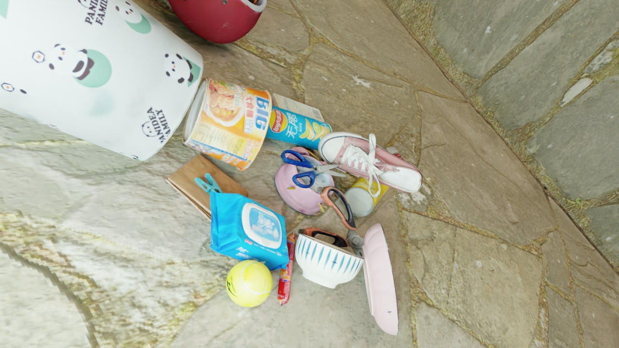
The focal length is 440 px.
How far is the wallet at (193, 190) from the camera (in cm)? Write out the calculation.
Edges: (199, 154), (245, 196)
True size ≈ 10.2 cm
Apparent size = √((245 − 199)² + (196 − 154)²) = 62 px
Distance from the camera = focal length × true size / apparent size = 440 × 10.2 / 62 = 72.4 cm
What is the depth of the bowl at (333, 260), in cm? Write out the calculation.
Edges: (295, 246), (359, 271)
True size ≈ 11.5 cm
Apparent size = √((359 − 295)² + (271 − 246)²) = 69 px
Distance from the camera = focal length × true size / apparent size = 440 × 11.5 / 69 = 73.3 cm
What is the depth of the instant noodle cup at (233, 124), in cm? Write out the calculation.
Edges: (267, 91), (239, 169)
True size ≈ 14.4 cm
Apparent size = √((267 − 239)² + (169 − 91)²) = 83 px
Distance from the camera = focal length × true size / apparent size = 440 × 14.4 / 83 = 76.3 cm
